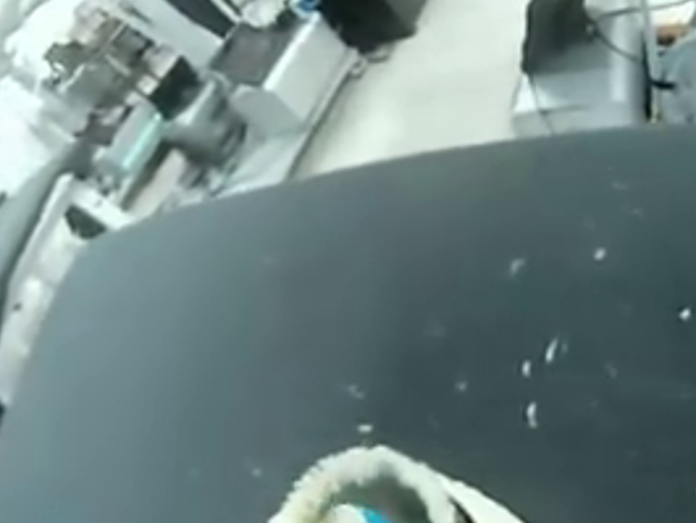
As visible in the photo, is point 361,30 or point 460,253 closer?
point 460,253

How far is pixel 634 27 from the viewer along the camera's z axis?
33.92 inches

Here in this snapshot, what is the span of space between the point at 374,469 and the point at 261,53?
1.910 m

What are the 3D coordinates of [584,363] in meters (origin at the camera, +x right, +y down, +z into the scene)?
(0.072, 0.030, 0.156)

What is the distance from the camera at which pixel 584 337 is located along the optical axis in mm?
161

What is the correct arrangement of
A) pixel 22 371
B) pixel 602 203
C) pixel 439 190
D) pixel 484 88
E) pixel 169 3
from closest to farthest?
pixel 602 203, pixel 439 190, pixel 22 371, pixel 484 88, pixel 169 3

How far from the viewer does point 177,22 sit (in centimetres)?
188.2

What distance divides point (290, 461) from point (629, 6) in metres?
1.069

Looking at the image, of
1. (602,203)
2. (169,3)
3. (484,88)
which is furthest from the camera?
(169,3)

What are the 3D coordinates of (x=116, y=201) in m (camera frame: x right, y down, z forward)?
(-1.285, -0.370, 2.910)

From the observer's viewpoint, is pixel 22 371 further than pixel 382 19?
No

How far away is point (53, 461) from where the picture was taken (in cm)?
35.4

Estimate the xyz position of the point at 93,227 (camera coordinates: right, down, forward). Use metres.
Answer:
(-0.603, -0.098, 1.224)

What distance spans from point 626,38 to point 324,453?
37.70 inches

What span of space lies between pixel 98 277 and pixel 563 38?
0.848m

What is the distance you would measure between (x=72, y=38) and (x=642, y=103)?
3.753 m

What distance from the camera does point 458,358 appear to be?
18.6cm

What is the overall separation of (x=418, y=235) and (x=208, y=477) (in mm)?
142

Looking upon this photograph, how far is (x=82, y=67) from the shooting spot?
340.9 cm

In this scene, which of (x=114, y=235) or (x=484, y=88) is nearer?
(x=114, y=235)

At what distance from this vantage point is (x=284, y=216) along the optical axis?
12.39 inches

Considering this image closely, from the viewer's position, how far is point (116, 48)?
11.697 feet

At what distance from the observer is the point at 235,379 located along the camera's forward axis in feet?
0.850
